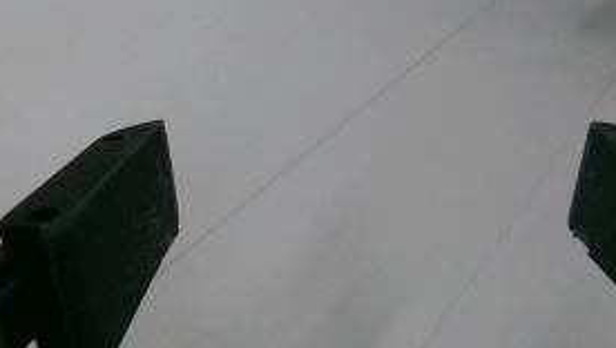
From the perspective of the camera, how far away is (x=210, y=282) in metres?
0.18

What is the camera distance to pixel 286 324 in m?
0.17

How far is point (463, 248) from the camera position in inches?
7.88

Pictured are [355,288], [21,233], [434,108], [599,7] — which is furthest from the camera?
[599,7]

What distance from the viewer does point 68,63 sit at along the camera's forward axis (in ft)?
0.82

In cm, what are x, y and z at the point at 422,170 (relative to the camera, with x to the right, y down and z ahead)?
(5.4, -0.2, 22.6)

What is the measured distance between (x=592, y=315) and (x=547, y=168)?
7.7 cm

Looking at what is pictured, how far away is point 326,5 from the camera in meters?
0.30

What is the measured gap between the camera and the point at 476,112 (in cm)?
25.4

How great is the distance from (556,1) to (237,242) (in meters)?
0.29

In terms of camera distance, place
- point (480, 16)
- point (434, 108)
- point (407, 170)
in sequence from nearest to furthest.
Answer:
1. point (407, 170)
2. point (434, 108)
3. point (480, 16)

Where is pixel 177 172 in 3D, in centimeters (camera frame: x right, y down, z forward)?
(-5.6, 0.0, 21.3)

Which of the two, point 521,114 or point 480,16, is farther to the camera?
point 480,16

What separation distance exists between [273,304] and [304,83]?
0.404ft

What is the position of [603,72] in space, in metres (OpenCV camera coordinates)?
(0.182, -0.063, 0.286)

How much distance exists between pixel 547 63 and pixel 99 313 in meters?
0.29

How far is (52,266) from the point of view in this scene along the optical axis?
0.223ft

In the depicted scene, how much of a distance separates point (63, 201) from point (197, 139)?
15.5 centimetres

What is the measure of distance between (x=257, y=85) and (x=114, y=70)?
71mm

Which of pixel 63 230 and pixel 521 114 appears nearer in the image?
pixel 63 230

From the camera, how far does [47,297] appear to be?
7.0 cm

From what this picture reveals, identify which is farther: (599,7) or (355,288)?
(599,7)

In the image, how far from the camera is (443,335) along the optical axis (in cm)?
17.6
